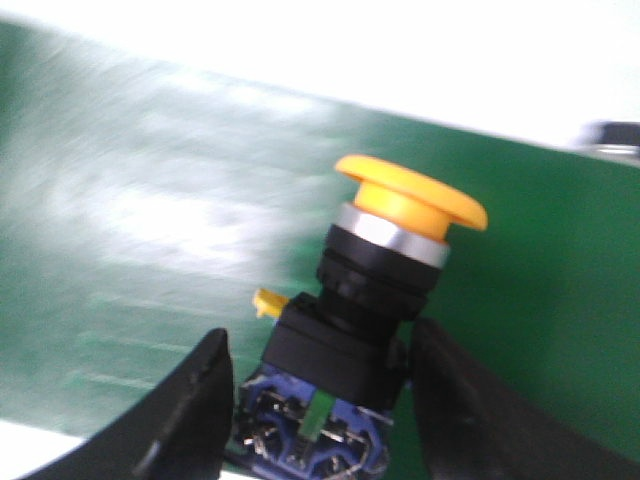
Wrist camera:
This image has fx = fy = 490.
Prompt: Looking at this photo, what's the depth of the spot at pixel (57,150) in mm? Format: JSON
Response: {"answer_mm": 196}

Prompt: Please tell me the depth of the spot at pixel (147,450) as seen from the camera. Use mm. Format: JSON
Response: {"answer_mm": 68}

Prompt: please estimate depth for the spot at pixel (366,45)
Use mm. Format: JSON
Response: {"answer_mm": 208}

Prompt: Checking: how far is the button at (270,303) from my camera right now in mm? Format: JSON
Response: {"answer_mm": 124}

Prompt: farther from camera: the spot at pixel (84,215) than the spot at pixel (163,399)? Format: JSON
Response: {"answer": true}

